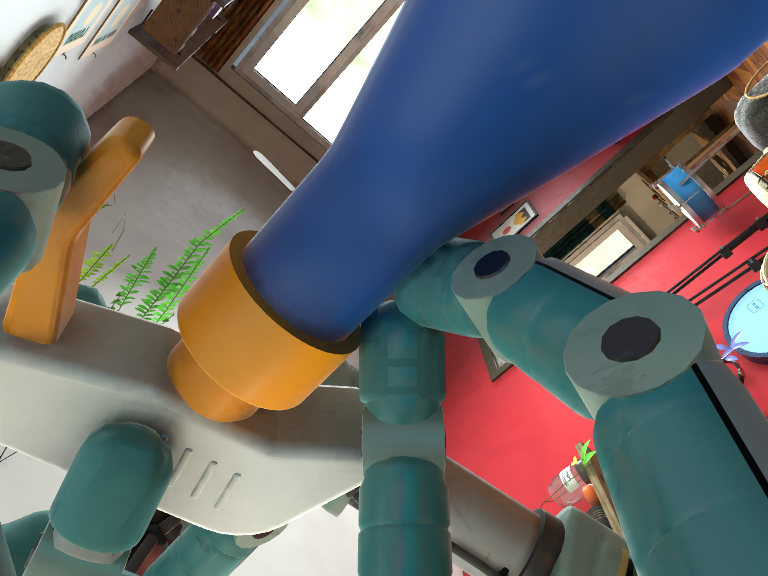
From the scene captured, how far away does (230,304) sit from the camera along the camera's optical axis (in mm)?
119

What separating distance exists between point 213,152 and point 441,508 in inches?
188.61

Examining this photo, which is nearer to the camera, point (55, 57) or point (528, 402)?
point (55, 57)

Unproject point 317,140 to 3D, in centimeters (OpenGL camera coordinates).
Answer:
(-53.0, 117.5, -526.3)

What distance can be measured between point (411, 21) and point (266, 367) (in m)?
0.064

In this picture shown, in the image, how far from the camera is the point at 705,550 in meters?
0.057

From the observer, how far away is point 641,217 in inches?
226.07

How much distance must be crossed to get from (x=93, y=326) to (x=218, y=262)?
0.033 m

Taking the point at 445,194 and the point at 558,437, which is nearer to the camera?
the point at 445,194

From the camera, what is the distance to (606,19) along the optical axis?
91 mm

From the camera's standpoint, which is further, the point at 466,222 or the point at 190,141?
the point at 190,141

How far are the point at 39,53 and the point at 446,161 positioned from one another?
1842 mm

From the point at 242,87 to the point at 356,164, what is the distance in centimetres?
522.8

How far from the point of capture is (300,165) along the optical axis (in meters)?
5.329

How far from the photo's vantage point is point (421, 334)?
131 mm

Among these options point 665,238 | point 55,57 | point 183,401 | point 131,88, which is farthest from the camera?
point 131,88

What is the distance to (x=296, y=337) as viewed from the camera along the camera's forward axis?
118 millimetres

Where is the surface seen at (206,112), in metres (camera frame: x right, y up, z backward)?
(-1.365, 1.350, -5.078)

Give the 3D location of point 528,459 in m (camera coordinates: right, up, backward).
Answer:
(0.733, -0.870, -3.349)

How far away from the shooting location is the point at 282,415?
5.80 inches

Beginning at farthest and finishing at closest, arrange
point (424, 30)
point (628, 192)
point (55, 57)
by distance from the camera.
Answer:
1. point (628, 192)
2. point (55, 57)
3. point (424, 30)

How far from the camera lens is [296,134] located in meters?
5.204
